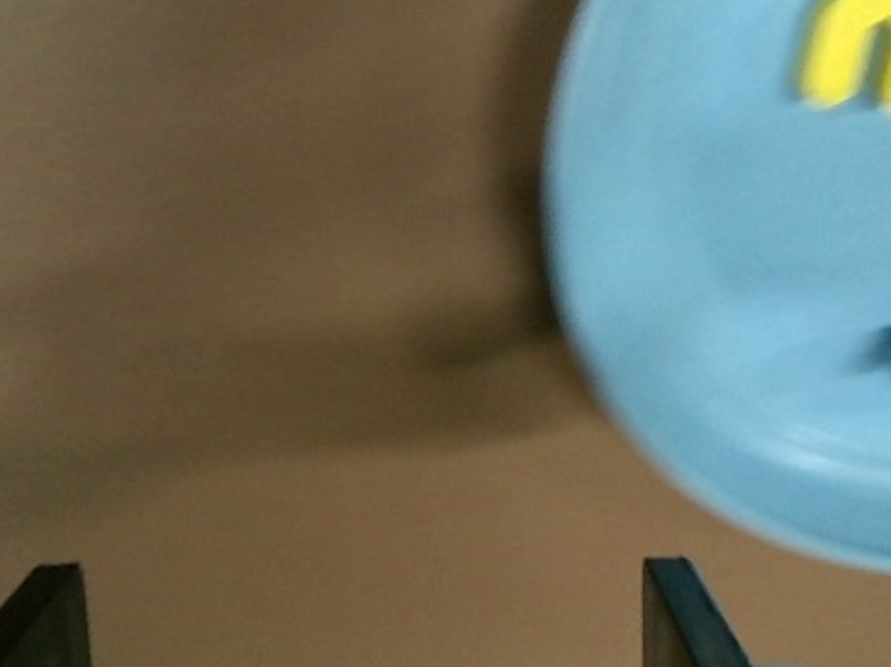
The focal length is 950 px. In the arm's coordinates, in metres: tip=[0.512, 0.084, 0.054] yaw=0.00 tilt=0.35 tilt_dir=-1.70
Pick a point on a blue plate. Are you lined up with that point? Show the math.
Blue plate: pixel (716, 276)
Going straight down, the gripper lands at: (389, 381)
Error right in the image ≈ 0.069 m
Error up in the image ≈ 0.030 m
Image right, in the arm's axes = (cos(yaw), sin(yaw)) = (cos(0.00), sin(0.00)) = (1.000, 0.000)
Image up, in the arm's axes = (-sin(yaw), cos(yaw)) = (0.000, 1.000)
Move = error right × image right + error up × image up = 0.069 × (1.000, 0.000) + 0.030 × (0.000, 1.000) = (0.069, 0.030) m
Target = tip + move = (0.512, 0.084) + (0.069, 0.030) = (0.581, 0.114) m
Length of the move = √(0.069² + 0.030²) = 0.075 m
Lined up (within 0.02 m)? 0.075 ≥ 0.02, so no
